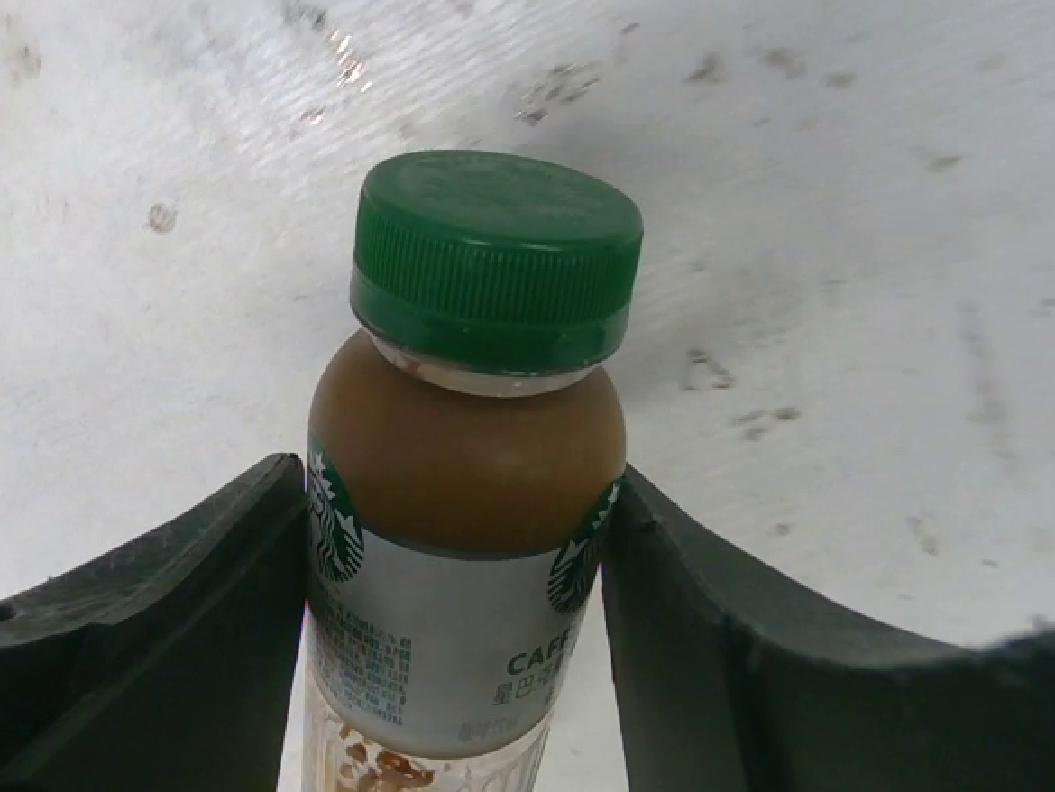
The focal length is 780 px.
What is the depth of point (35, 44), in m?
0.18
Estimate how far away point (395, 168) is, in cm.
10.8
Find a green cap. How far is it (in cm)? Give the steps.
Pixel: (496, 235)
Endpoints: (356, 240), (632, 286)
Size in the image = sqrt((632 - 356)**2 + (286 - 240)**2) = 280 px
Actual size ~ 3.6 cm
Depth = focal length * actual size / size in the image = 780 * 3.6 / 280 = 10.0 cm
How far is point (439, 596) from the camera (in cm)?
11.3
